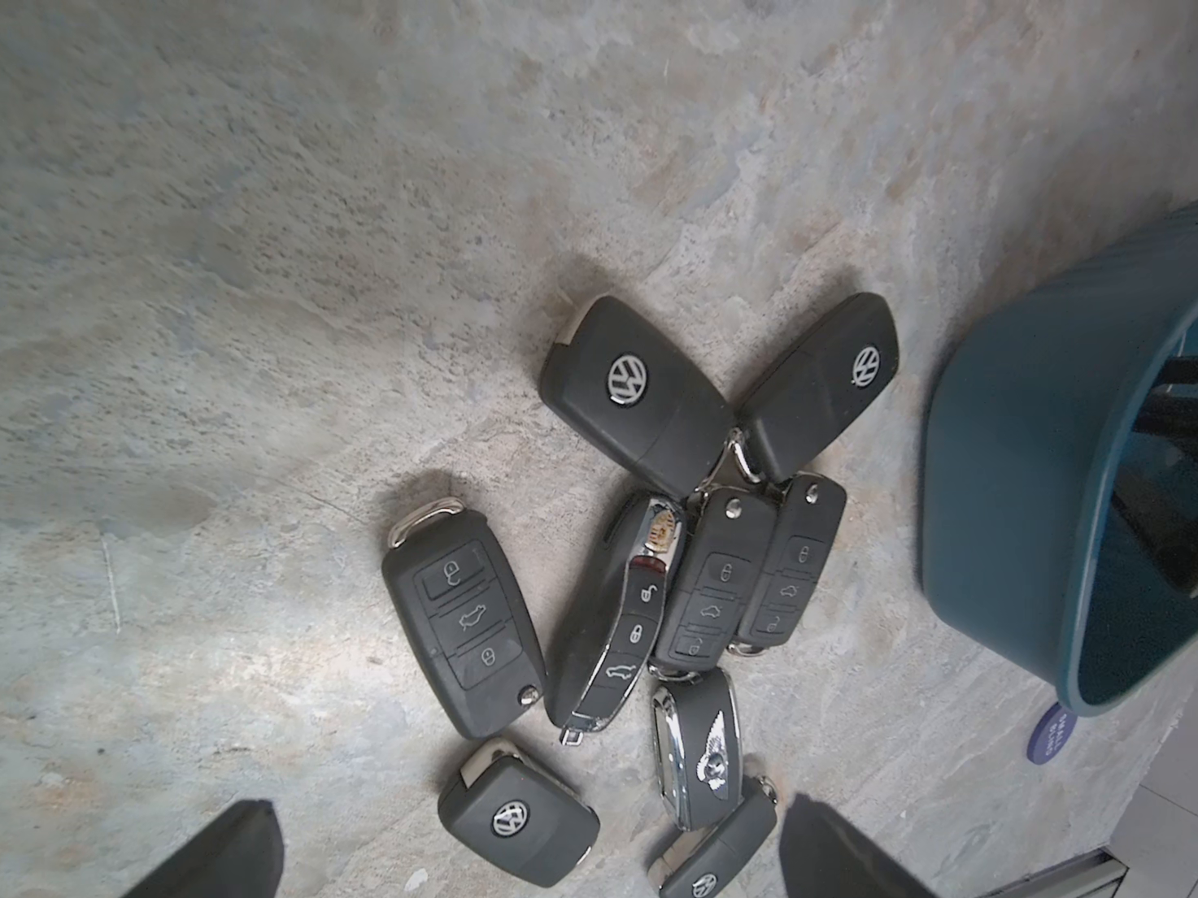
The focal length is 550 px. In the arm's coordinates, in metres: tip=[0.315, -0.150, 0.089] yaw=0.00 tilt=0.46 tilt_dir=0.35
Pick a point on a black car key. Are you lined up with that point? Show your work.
Black car key: at (453, 587)
Going straight down, the gripper lands at: (438, 642)
Error right in the image ≈ 0.005 m
Error up in the image ≈ 0.014 m
Image right, in the arm's axes = (cos(yaw), sin(yaw)) = (cos(0.00), sin(0.00)) = (1.000, 0.000)
Image up, in the arm's axes = (-sin(yaw), cos(yaw)) = (0.000, 1.000)
Move = error right × image right + error up × image up = 0.005 × (1.000, 0.000) + 0.014 × (0.000, 1.000) = (0.005, 0.014) m
Goal = tip + move = (0.315, -0.150) + (0.005, 0.014) = (0.320, -0.136) m
Length of the move = √(0.005² + 0.014²) = 0.015 m
Lined up (within 0.02 m)? 0.015 < 0.02, so yes
